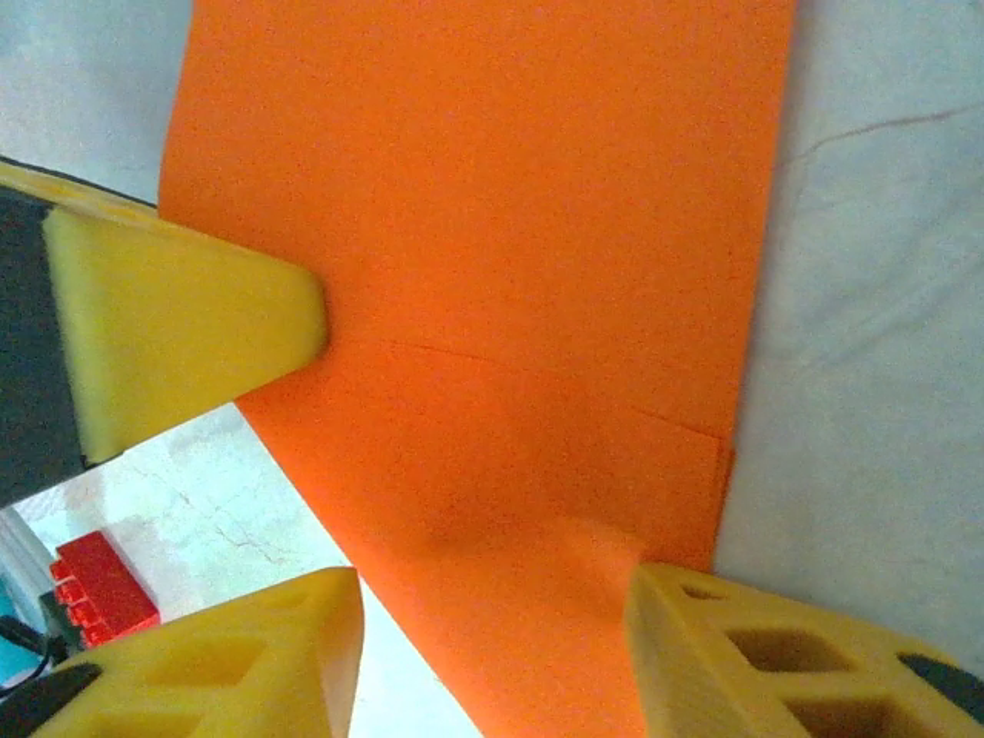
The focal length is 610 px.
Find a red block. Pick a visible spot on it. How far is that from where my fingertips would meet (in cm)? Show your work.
Where the fingertips would meet: pixel (494, 598), depth ≈ 9.3 cm
Red block: pixel (108, 603), depth ≈ 27.1 cm
Ahead = object depth − fingertip depth = 27.1 − 9.3 = 17.8 cm
Right of the fingertips ≈ -17.2 cm
Down from the fingertips ≈ 7.0 cm
Straight-line distance = √(ahead² + right² + down²) = √(17.8² + (-17.2)² + 7.0²) = 25.7 cm
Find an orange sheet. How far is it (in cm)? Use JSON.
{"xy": [520, 188], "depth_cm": 8.6}
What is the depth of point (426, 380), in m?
0.105
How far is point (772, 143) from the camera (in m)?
0.065
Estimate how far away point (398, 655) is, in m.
0.146
